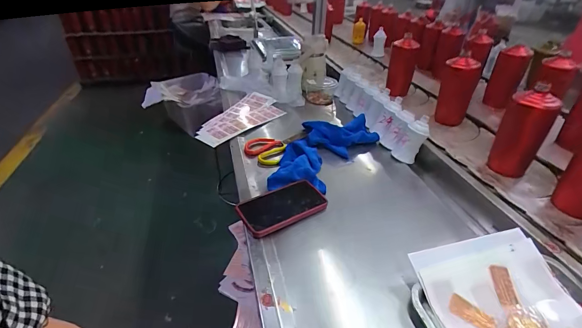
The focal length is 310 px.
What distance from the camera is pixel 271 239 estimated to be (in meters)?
0.520

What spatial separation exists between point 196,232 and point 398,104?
1144 millimetres

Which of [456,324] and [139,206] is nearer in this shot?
[456,324]

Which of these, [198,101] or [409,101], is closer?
[409,101]

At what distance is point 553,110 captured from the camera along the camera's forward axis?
0.623 metres

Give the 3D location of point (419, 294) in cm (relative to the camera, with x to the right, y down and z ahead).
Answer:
(18.7, 19.0, 44.4)

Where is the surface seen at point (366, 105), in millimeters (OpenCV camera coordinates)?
(236, -181, 953)

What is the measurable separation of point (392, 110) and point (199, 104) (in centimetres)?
147.8

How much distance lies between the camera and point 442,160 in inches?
29.00

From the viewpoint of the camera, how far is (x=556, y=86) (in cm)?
84.2

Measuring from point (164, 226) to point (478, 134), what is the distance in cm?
145.7

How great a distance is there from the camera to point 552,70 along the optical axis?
84.5 cm

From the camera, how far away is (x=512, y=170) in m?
0.707

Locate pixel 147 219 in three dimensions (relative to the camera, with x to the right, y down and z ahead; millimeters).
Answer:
(-778, 299, 1652)

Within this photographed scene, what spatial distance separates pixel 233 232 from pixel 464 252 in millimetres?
591

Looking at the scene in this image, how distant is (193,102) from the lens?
82.79 inches

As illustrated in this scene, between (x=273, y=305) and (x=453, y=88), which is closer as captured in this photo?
(x=273, y=305)

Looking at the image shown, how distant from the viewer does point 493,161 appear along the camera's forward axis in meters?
0.718

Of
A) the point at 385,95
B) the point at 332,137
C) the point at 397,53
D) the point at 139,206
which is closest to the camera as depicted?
the point at 332,137

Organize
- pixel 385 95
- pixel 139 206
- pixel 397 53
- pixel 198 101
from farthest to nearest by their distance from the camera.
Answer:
pixel 198 101
pixel 139 206
pixel 397 53
pixel 385 95

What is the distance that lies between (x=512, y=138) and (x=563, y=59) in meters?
0.360

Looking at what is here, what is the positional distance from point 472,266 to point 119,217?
1723 mm

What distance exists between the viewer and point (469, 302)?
17.26 inches
